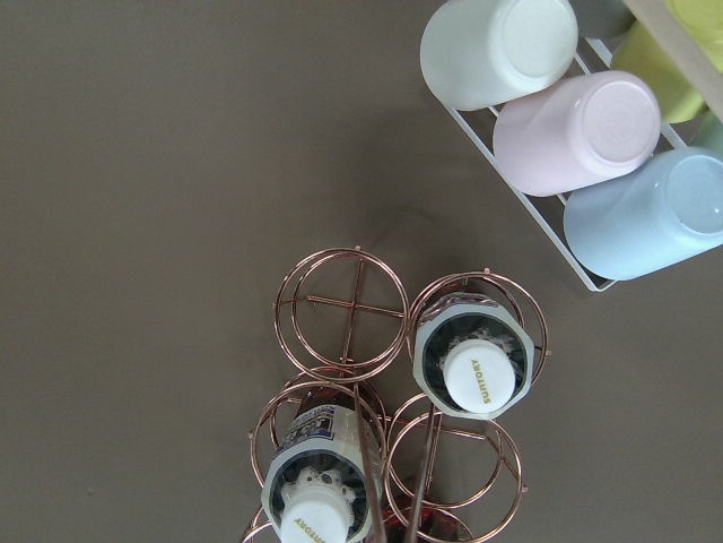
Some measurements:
Range to pixel x=673, y=132? -> 413 millimeters
What's the as-the-crow-flies distance from pixel x=244, y=433 to pixel x=158, y=89? -> 310 millimeters
is the camera less than 600 millimeters away from pixel x=158, y=89
True or false? -> true
